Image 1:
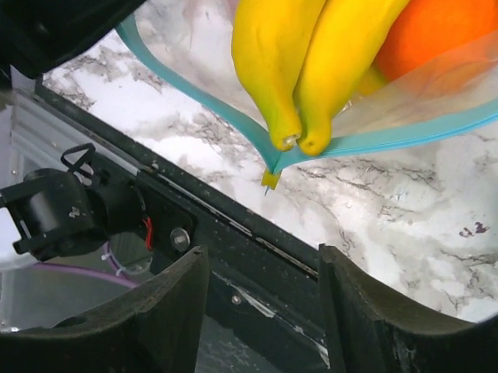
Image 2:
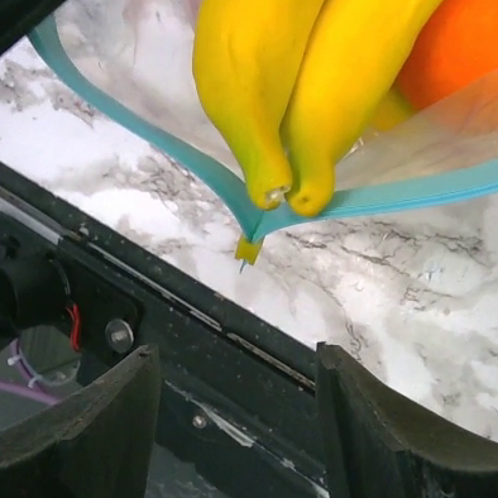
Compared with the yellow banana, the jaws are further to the left in the image.
